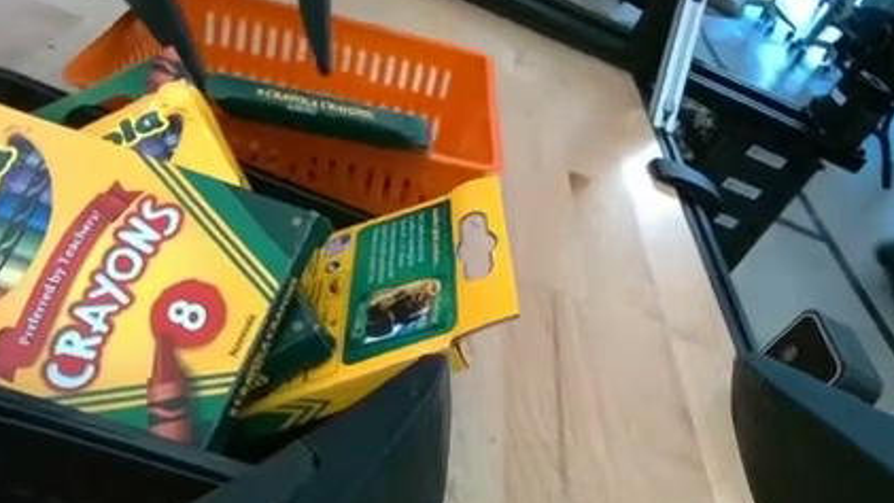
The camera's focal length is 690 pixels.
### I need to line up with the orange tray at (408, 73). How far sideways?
Something like 0.073 meters left.

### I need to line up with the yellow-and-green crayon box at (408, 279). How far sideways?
Something like 0.044 meters left.

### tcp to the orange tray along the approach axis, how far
Around 0.276 meters forward.

